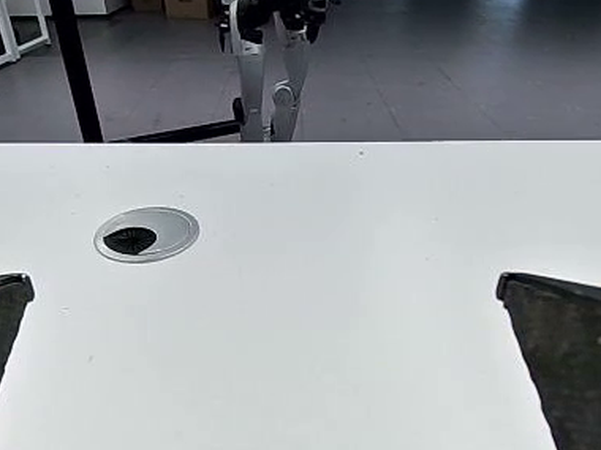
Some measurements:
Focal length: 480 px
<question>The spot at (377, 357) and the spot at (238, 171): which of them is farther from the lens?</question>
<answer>The spot at (238, 171)</answer>
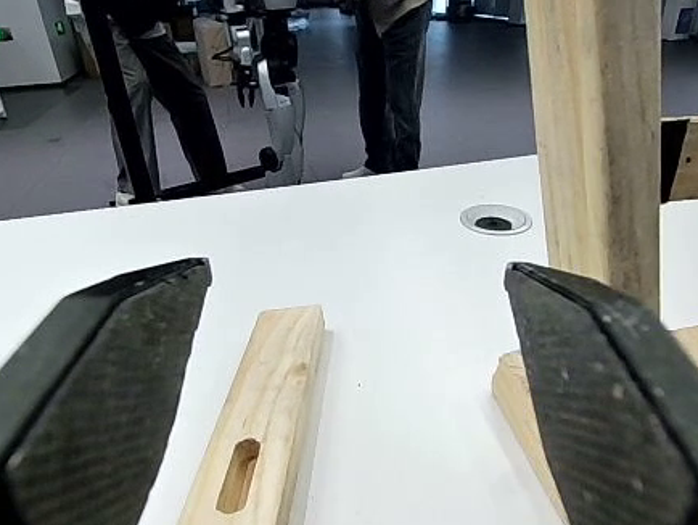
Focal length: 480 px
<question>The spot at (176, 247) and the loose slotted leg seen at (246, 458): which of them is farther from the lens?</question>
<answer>The spot at (176, 247)</answer>
